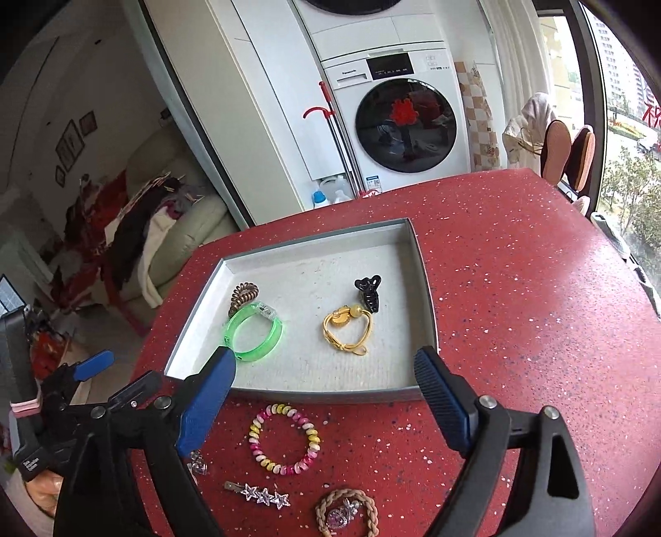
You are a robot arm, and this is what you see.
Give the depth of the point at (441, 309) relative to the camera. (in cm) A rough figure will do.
23cm
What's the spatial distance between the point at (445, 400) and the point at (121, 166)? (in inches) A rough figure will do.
111in
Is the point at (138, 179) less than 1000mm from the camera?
nope
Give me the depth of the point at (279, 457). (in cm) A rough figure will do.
18cm
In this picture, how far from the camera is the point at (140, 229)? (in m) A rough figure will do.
0.97m
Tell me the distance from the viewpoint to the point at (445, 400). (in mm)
76mm
